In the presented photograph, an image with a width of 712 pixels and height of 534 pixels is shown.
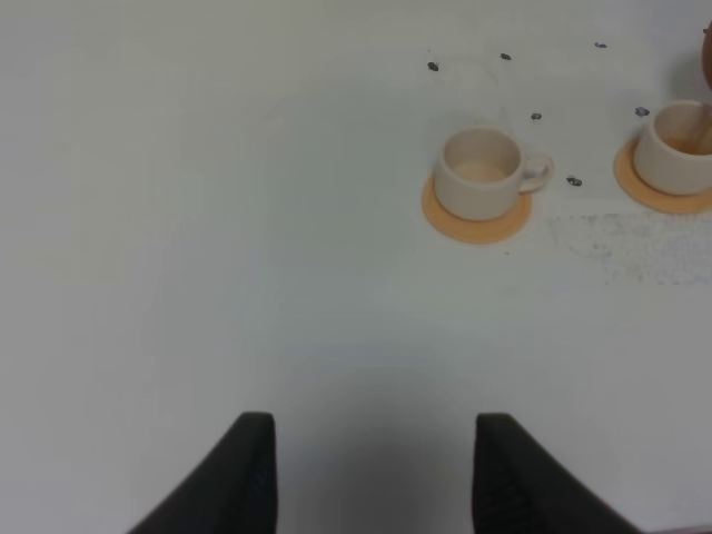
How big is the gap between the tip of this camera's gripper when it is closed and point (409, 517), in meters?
0.265

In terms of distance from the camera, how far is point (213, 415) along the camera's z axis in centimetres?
40.8

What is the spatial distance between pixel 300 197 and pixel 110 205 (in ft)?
0.481

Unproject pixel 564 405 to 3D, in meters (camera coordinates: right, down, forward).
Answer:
(0.120, 0.080, 0.402)

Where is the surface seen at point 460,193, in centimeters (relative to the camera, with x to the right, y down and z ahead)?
(6.9, -5.5, 47.3)

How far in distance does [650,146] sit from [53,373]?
17.06 inches

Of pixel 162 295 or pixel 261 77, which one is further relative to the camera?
pixel 261 77

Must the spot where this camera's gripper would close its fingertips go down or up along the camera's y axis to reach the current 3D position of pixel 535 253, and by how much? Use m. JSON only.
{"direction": "up", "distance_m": 0.043}

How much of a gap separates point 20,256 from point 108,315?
0.094 m

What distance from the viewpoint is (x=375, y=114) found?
578 millimetres

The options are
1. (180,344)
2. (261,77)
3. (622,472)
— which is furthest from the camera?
(261,77)

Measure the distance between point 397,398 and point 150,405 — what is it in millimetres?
151

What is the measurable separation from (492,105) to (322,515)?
369mm

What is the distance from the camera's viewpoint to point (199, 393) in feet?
1.371

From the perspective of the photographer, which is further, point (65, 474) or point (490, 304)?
point (490, 304)

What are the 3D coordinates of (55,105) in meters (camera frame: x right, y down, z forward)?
(-0.269, -0.146, 0.598)

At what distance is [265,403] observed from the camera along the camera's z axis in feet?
1.359

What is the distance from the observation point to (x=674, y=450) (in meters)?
0.381

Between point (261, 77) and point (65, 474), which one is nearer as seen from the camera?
point (65, 474)

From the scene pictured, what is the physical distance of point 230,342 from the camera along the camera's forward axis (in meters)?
0.442

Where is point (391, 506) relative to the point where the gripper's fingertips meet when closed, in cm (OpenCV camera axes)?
(1.2, 9.9, 24.8)

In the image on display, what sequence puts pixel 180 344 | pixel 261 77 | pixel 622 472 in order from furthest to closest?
pixel 261 77 > pixel 180 344 > pixel 622 472

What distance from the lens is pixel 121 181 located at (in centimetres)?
53.9

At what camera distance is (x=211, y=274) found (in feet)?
1.568

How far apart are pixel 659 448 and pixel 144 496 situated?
0.289 m

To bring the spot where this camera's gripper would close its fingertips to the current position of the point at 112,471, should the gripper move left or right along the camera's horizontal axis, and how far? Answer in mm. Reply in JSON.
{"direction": "left", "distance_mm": 145}

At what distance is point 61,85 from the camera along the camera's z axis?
2.017ft
